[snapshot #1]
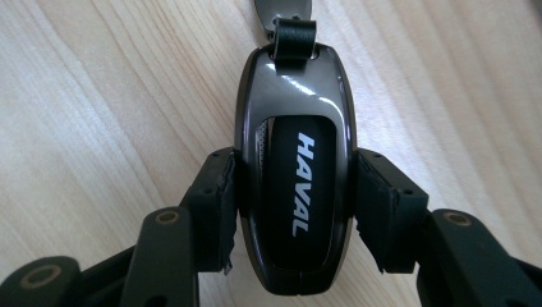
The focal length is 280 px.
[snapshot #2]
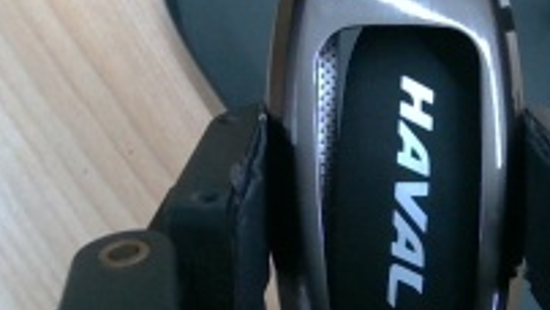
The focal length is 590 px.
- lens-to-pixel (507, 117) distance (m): 0.083
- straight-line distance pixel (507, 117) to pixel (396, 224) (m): 0.022
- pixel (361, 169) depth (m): 0.084
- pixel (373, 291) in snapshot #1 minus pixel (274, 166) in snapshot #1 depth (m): 0.042
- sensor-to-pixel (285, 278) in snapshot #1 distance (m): 0.087
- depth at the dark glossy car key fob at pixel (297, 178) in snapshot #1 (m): 0.083
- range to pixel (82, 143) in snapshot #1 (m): 0.117
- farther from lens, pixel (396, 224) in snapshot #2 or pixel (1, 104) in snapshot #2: pixel (1, 104) in snapshot #2
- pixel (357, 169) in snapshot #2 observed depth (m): 0.085
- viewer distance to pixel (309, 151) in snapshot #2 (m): 0.085
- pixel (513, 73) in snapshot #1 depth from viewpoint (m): 0.114
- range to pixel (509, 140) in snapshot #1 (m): 0.117
